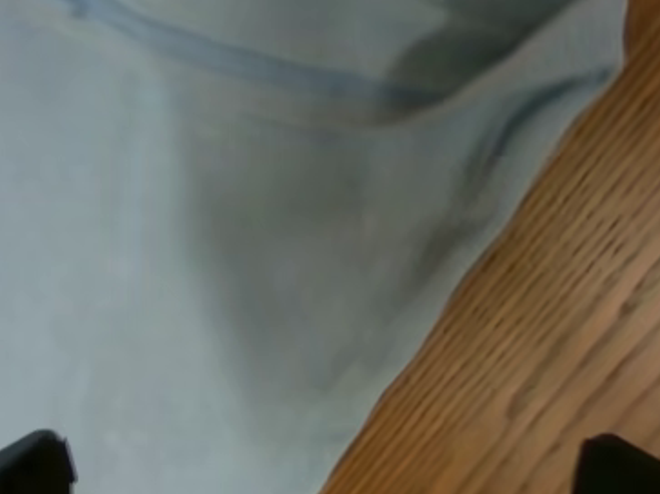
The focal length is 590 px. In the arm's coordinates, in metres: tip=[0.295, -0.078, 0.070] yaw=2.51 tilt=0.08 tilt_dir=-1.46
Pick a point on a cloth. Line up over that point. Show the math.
Cloth: at (148, 149)
Where the gripper would land: (338, 267)
Offset right in the picture ≈ -0.053 m
Offset up in the picture ≈ 0.033 m
Picture right, in the arm's axes = (cos(yaw), sin(yaw)) = (cos(2.51), sin(2.51)) = (-0.807, 0.590)
Picture up, in the arm's axes = (-sin(yaw), cos(yaw)) = (-0.590, -0.807)
Move = offset right × picture right + offset up × picture up = -0.053 × (-0.807, 0.590) + 0.033 × (-0.590, -0.807) = (0.023, -0.058) m
Target = tip + move = (0.295, -0.078) + (0.023, -0.058) = (0.318, -0.136) m
Distance to move = √(0.023² + (-0.058)²) = 0.062 m
Lined up to begin with (within 0.02 m)? 0.062 ≥ 0.02, so no
